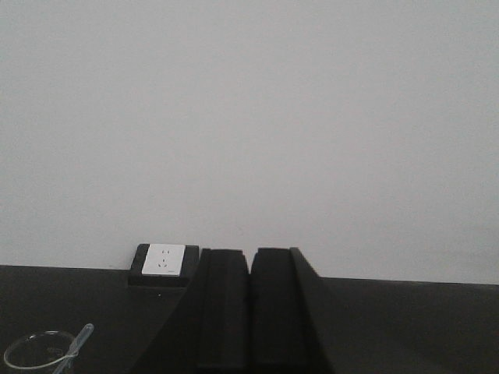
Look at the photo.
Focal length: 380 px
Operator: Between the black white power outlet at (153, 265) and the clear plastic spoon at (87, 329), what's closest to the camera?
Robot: clear plastic spoon
